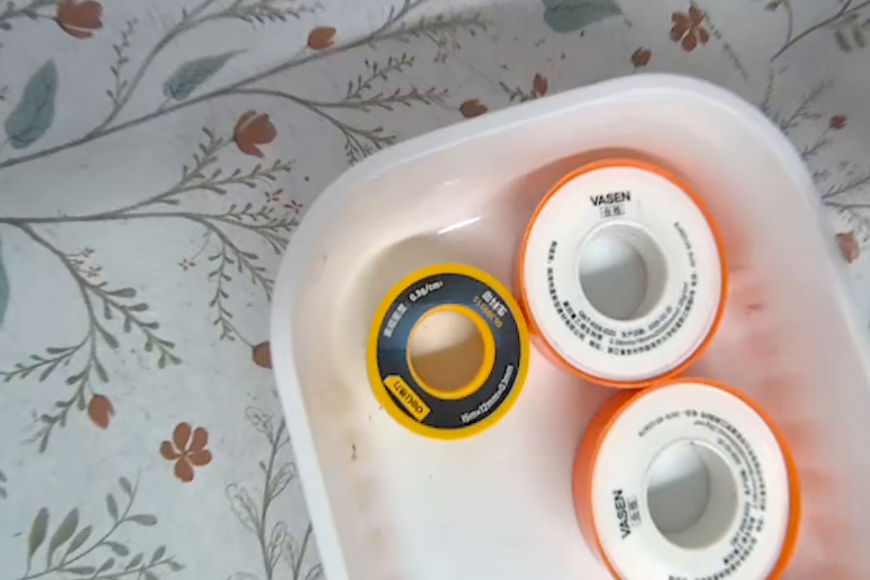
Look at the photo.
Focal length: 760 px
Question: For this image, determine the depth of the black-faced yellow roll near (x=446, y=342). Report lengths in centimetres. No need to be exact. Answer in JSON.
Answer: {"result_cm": 26}

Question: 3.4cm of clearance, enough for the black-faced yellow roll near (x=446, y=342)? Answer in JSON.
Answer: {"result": false}

